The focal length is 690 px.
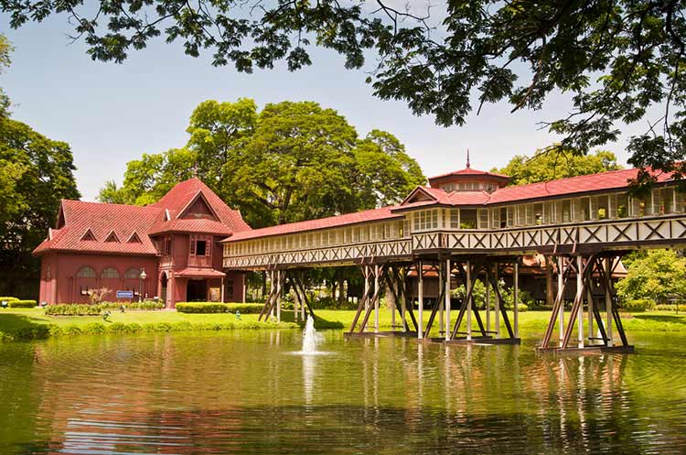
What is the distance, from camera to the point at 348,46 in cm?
1045

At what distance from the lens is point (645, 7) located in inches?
396

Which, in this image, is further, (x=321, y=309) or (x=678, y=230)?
(x=321, y=309)

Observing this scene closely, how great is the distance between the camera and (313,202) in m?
57.2

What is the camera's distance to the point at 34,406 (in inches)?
556

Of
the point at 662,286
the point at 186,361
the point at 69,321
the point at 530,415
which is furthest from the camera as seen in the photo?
the point at 662,286

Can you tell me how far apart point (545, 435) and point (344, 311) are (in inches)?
1529

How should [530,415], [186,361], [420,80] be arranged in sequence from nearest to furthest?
[420,80], [530,415], [186,361]

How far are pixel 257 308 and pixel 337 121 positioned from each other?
20.2 meters

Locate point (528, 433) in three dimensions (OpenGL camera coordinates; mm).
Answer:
(3211, -3568, -11945)

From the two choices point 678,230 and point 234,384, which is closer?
point 234,384

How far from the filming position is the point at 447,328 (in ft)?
103

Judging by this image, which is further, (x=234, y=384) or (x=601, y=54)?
(x=234, y=384)

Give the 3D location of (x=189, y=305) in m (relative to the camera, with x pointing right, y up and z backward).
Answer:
(-10.01, -5.08, -45.00)

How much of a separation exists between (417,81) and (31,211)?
180 feet

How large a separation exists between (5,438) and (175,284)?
40240 millimetres

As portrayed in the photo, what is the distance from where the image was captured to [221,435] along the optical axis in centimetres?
1149

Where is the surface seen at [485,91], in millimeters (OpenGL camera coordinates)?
(2084, 1997, -10094)

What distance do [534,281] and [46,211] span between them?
1665 inches

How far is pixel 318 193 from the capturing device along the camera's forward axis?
55.9 metres

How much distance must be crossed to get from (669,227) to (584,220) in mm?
3467

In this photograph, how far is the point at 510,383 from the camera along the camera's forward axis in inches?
739

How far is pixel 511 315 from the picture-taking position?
5028 cm
